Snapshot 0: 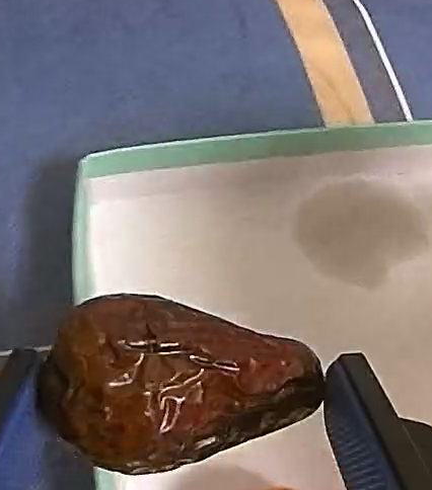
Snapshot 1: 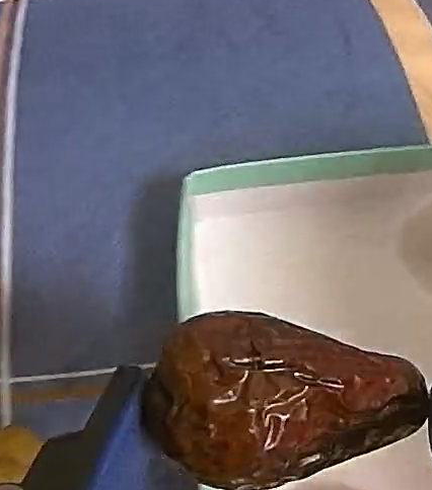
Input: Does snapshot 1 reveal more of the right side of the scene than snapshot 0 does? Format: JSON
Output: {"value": "no"}
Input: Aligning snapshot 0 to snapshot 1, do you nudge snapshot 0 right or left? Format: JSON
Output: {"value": "right"}
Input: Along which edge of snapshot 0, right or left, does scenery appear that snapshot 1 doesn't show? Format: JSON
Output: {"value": "right"}
